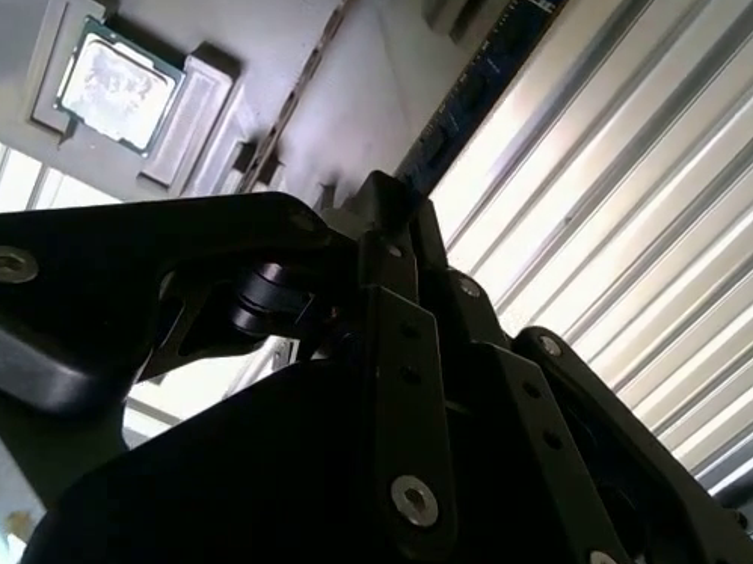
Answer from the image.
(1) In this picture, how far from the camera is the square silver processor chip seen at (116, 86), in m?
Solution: 0.208 meters
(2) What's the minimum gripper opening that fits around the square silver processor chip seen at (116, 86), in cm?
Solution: 3.6 centimeters
